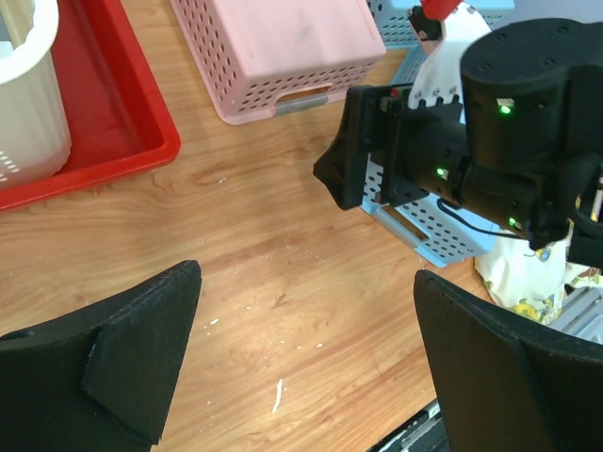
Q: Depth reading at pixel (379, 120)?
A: 0.279 m
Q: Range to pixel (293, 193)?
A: 0.444 m
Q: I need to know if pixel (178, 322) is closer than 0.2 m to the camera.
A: Yes
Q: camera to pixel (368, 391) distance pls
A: 0.443 m
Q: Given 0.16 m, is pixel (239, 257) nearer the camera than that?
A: No
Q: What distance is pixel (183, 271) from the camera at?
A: 0.132 m
